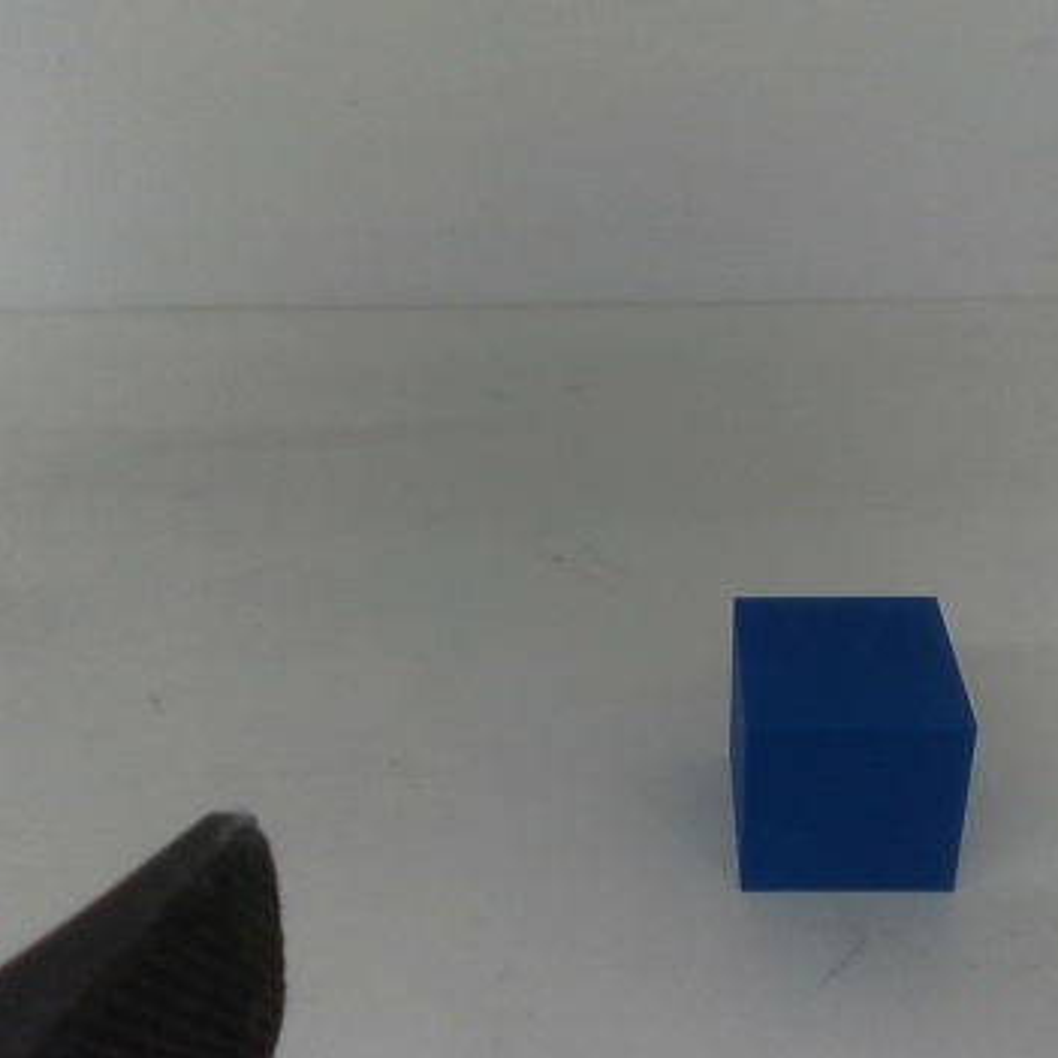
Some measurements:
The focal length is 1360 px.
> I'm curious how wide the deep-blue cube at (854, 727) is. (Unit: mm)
Close to 52 mm.
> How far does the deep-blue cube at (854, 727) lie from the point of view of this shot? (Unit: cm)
29.4 cm or so.
